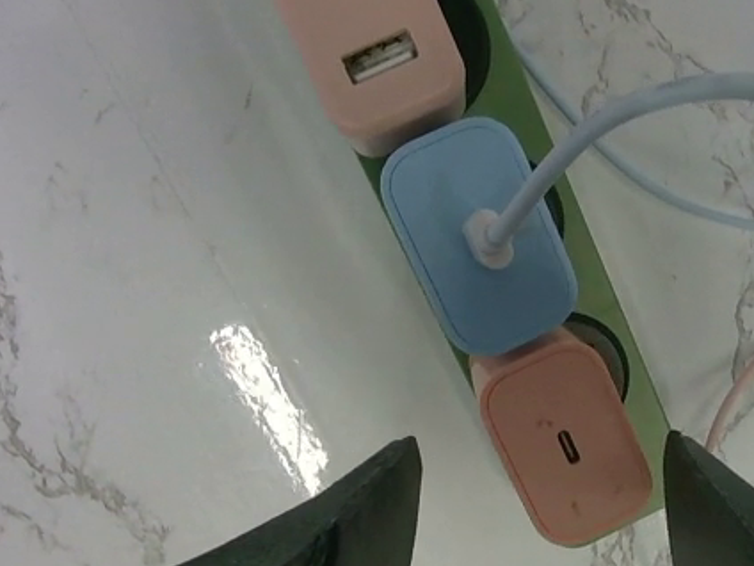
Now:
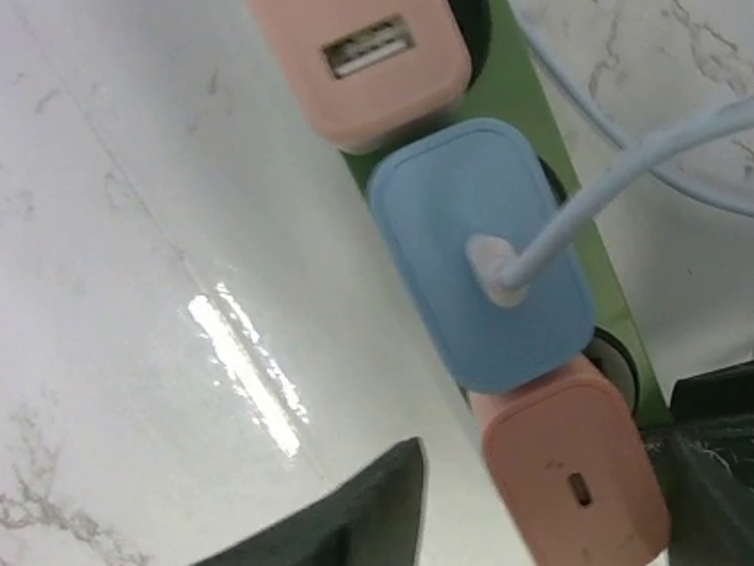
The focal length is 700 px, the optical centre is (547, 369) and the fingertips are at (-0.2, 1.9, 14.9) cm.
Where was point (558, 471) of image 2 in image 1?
[548, 429]
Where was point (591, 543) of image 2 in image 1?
[580, 497]
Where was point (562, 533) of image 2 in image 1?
[553, 487]
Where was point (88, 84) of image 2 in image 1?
[140, 98]
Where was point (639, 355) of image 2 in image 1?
[623, 344]
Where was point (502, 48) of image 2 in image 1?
[500, 69]
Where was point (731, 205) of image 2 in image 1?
[711, 214]
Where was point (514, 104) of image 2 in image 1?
[511, 117]
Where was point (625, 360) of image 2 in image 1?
[615, 347]
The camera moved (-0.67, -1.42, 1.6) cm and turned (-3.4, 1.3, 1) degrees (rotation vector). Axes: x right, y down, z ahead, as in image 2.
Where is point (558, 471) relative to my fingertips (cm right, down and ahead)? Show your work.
Same point in image 1: (548, 429)
Lens distortion: small
With the camera's turn undone = (548, 429) rotated by (3.4, -1.3, -1) degrees = (533, 387)
Disparity in y = 387 − 471 = -84 px
Pixels from centre = 387 − 369 = 18 px
Depth = (focal length × move down − pixels from centre × move ahead) ÷ disparity = (700 × (-1.42) − 18 × 1.6) ÷ (-84) = (-994 − 28.8) ÷ (-84) = -1022.8 ÷ (-84) = 12.2 cm
Right of the camera = (x − centre x) × depth ÷ focal length = (558 − 547) × 12.2 ÷ 700 = 0.2 cm
Down from the camera = (y − centre y) × depth ÷ focal length = (471 − 369) × 12.2 ÷ 700 = 1.8 cm
From the fingertips = (right, down, depth) − fingertips = (0.2, 1.8, 12.2) − (-0.2, 1.9, 14.9) = (0.4, -0.1, -2.7) cm
Between the fingers? no
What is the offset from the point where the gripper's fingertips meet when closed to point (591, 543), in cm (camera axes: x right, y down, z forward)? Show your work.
Same point in image 1: (580, 497)
Lens distortion: small
With the camera's turn undone = (580, 497) rotated by (3.4, -1.3, -1) degrees = (566, 454)
Disparity in y = 454 − 543 = -89 px
Pixels from centre = 454 − 369 = 85 px
Depth = (focal length × move down − pixels from centre × move ahead) ÷ disparity = (700 × (-1.42) − 85 × 1.6) ÷ (-89) = (-994 − 136) ÷ (-89) = -1130 ÷ (-89) = 12.7 cm
Right of the camera = (x − centre x) × depth ÷ focal length = (591 − 547) × 12.7 ÷ 700 = 0.8 cm
Down from the camera = (y − centre y) × depth ÷ focal length = (543 − 369) × 12.7 ÷ 700 = 3.2 cm
From the fingertips = (right, down, depth) − fingertips = (0.8, 3.2, 12.7) − (-0.2, 1.9, 14.9) = (1.0, 1.3, -2.2) cm
Between the fingers? yes
